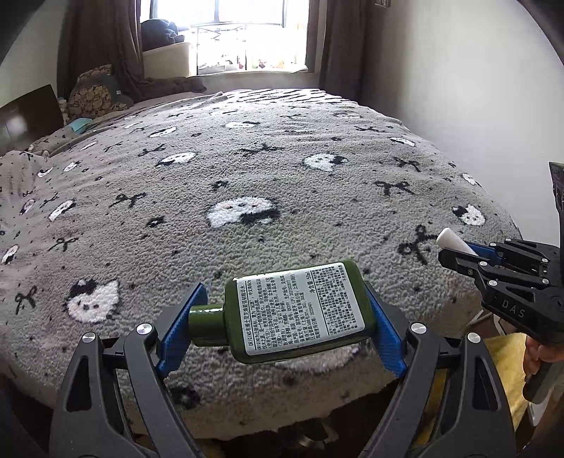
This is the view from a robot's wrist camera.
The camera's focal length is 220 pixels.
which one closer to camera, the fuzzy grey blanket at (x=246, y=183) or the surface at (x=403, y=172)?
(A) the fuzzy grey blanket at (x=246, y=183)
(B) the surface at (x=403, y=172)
A
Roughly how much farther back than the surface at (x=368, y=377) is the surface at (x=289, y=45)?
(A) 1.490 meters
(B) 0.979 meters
A
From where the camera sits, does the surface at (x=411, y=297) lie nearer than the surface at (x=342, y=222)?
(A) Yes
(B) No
A
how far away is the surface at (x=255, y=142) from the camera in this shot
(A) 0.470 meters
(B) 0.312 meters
A
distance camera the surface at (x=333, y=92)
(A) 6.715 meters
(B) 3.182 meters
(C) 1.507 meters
C
